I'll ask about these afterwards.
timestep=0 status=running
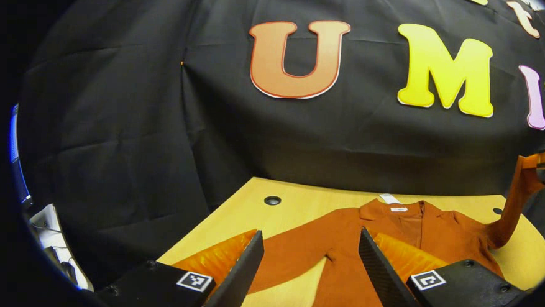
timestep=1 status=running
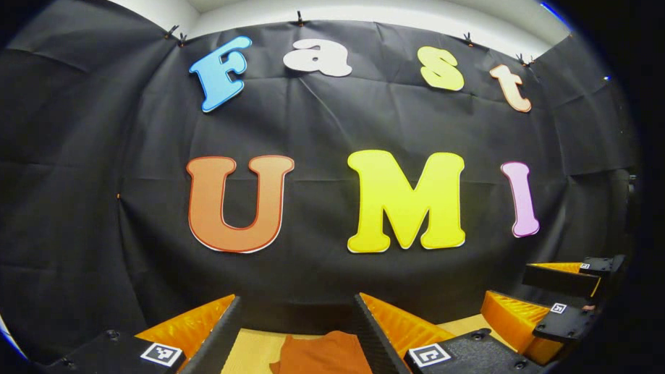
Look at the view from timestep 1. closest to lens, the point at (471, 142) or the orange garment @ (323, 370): the orange garment @ (323, 370)
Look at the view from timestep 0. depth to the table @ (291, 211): 0.547 meters
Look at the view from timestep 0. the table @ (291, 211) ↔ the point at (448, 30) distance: 0.818 meters
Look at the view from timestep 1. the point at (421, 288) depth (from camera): 0.557 meters
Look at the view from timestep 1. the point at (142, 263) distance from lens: 0.515 meters
